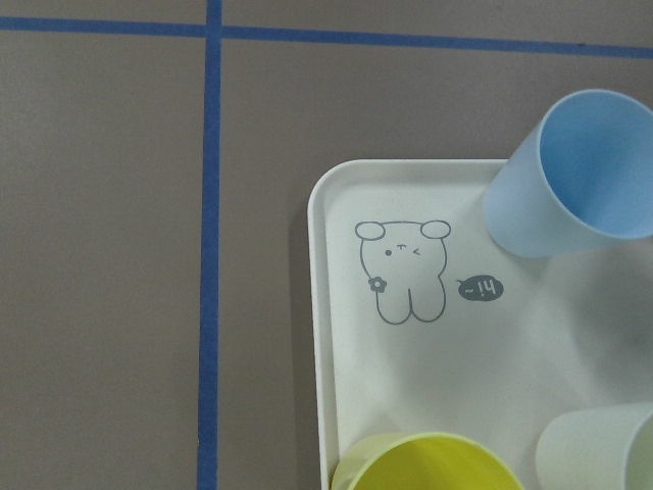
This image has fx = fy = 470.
Input: Pixel (279, 191) is less than 510 millimetres from camera, true?
A) Yes
B) No
Output: A
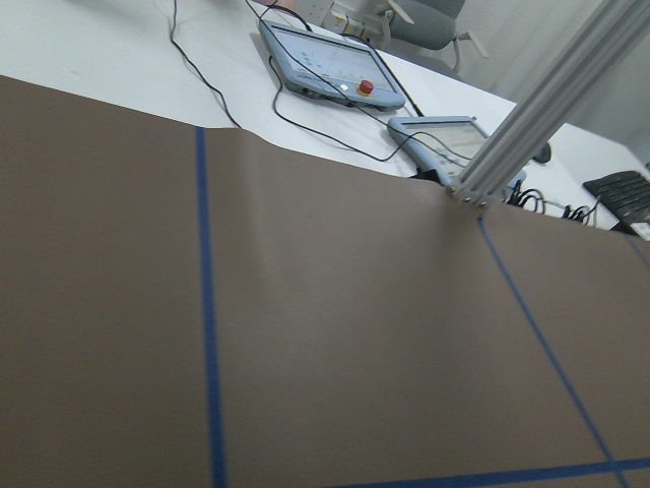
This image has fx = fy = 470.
Input: Pixel (382, 298) is less than 700 millimetres from camera, true?
A) No
B) Yes
Output: B
